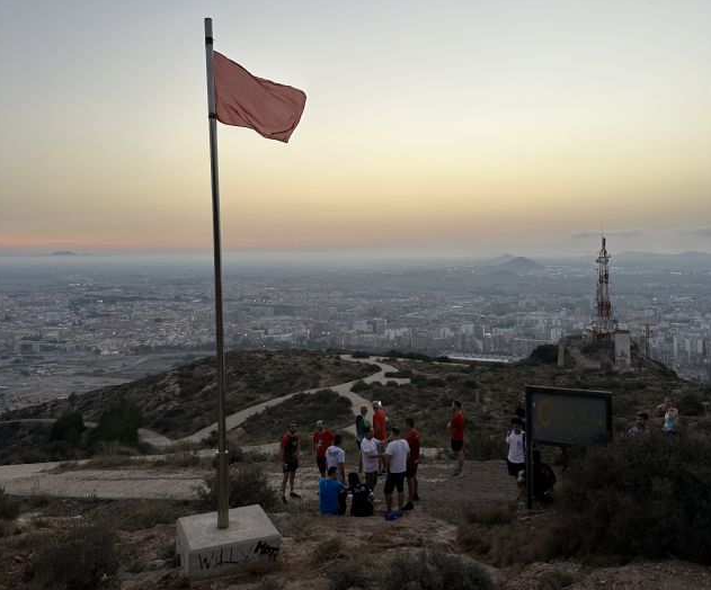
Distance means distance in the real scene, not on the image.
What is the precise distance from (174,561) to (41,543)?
9.01 feet

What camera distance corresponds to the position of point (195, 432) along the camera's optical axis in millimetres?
26169

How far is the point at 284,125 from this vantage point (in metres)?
8.07

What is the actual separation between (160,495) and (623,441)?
32.2 ft

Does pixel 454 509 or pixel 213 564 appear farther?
pixel 454 509

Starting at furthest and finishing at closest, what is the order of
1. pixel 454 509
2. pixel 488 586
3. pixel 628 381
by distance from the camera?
pixel 628 381 → pixel 454 509 → pixel 488 586

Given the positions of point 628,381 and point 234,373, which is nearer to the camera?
point 628,381

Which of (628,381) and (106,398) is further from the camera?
(106,398)

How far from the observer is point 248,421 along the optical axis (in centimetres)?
2530

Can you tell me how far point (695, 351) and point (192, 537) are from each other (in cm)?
6662

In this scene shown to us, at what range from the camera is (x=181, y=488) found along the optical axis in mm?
13195

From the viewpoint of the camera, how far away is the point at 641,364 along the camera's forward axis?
131 feet

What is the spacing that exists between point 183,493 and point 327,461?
4.10 metres

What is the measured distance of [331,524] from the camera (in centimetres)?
899

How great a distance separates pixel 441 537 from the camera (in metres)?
8.27

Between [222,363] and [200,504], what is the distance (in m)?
5.12

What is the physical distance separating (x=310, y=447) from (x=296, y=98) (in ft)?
40.1

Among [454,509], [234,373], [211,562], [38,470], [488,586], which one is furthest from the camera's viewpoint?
[234,373]

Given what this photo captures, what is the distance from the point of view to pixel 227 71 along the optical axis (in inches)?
294

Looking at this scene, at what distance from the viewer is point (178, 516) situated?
406 inches

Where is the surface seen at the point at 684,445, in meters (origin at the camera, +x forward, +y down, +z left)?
(6.53, 1.74, -3.80)

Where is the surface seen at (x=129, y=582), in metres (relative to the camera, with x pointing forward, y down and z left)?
(6.95, 3.55, 2.79)

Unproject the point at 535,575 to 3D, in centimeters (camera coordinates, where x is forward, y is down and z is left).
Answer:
(607, 302, -194)
